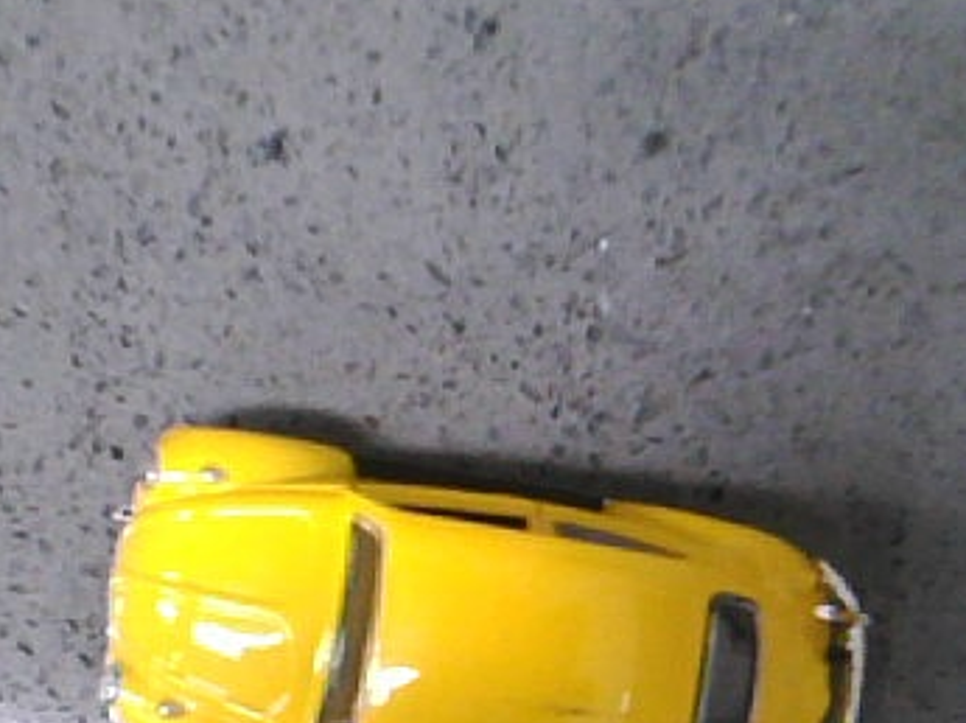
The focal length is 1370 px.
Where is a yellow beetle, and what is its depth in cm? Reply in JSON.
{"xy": [645, 665], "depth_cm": 17.8}
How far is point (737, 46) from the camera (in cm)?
21.7
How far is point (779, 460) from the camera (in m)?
0.21
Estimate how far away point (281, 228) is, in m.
0.22
